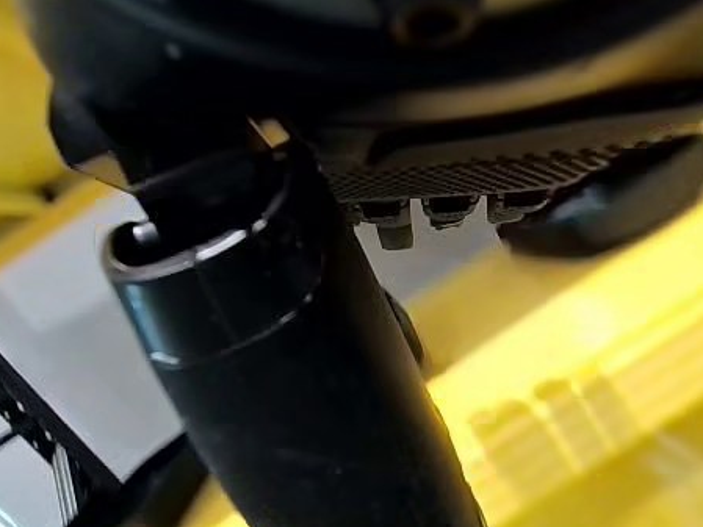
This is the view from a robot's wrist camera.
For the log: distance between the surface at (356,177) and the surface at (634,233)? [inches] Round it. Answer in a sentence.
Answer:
Going straight from the surface at (356,177) to the surface at (634,233) covers 13 inches.
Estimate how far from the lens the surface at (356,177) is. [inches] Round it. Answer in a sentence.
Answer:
From the viewpoint of this photo, the surface at (356,177) is 3 inches away.
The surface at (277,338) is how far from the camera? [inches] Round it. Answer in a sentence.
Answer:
The distance from the camera to the surface at (277,338) is 2 inches.
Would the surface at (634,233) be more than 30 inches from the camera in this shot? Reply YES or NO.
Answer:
NO
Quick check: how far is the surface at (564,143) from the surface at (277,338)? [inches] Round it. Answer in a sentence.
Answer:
Measured in 3D, the distance from the surface at (564,143) to the surface at (277,338) is 2 inches.
